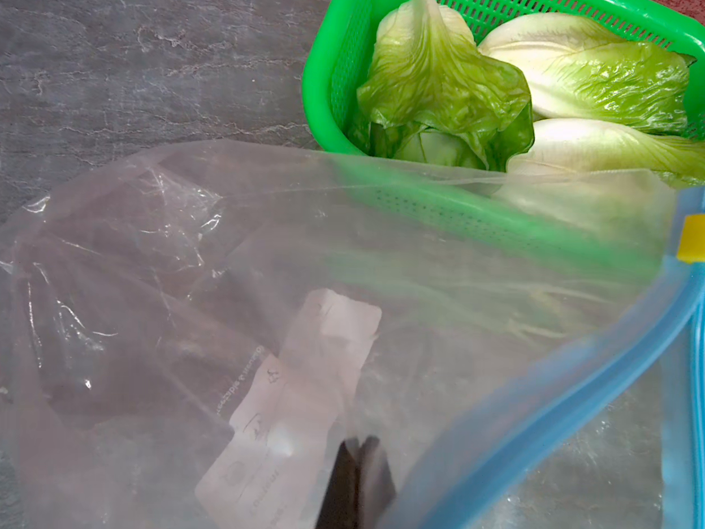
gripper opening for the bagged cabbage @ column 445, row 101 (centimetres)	11.5
